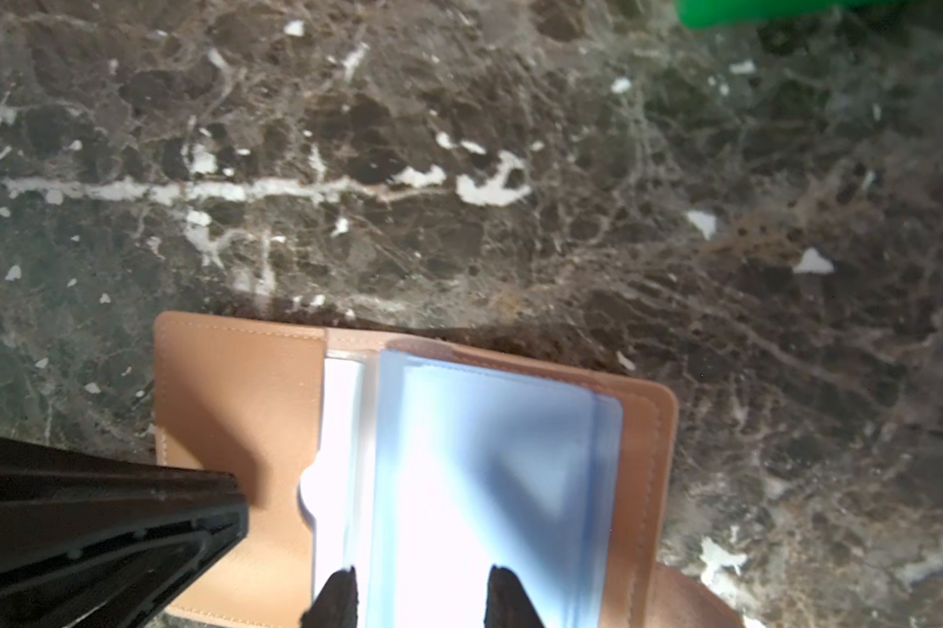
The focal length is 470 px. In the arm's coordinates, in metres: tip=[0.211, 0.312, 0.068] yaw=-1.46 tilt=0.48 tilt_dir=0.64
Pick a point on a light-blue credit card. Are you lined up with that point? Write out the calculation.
Light-blue credit card: pixel (484, 471)
Going straight down, the gripper lands at: (460, 492)
Error right in the image: about 0.008 m
Error up in the image: about 0.007 m
Image right, in the arm's axes = (cos(yaw), sin(yaw)) = (cos(-1.46), sin(-1.46)) = (0.111, -0.994)
Image up, in the arm's axes = (-sin(yaw), cos(yaw)) = (0.994, 0.111)
Move = error right * image right + error up * image up = 0.008 * (0.111, -0.994) + 0.007 * (0.994, 0.111) = (0.008, -0.007) m
Target = tip + move = (0.211, 0.312) + (0.008, -0.007) = (0.219, 0.305) m
Distance to move = sqrt(0.008^2 + (-0.007)^2) = 0.011 m
Lined up (within 0.02 m)? 0.011 < 0.02, so yes
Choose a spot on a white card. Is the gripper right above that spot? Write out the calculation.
White card: pixel (334, 442)
Going straight down, the gripper lands at: (460, 492)
Error right in the image: about -0.042 m
Error up in the image: about 0.010 m
Image right, in the arm's axes = (cos(yaw), sin(yaw)) = (cos(-1.46), sin(-1.46)) = (0.111, -0.994)
Image up, in the arm's axes = (-sin(yaw), cos(yaw)) = (0.994, 0.111)
Move = error right * image right + error up * image up = -0.042 * (0.111, -0.994) + 0.010 * (0.994, 0.111) = (0.005, 0.043) m
Target = tip + move = (0.211, 0.312) + (0.005, 0.043) = (0.216, 0.355) m
Distance to move = sqrt(0.005^2 + 0.043^2) = 0.043 m
Lined up (within 0.02 m)? 0.043 >= 0.02, so no
